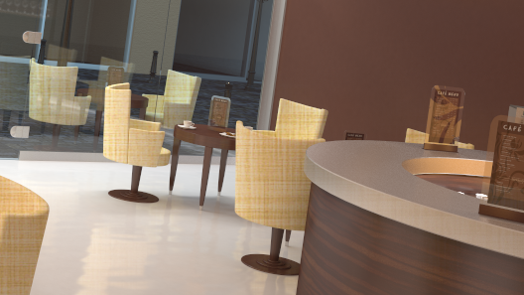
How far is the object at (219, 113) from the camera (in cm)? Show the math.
Endpoints: (222, 96), (218, 127)
Physical size ≈ 30.2 cm
Size in the image = √((222 - 218)² + (127 - 96)²) = 31 px
Focal length ≈ 880 px
Depth = focal length × physical size / size in the image = 880 × 30.2 / 31 = 857.3 cm
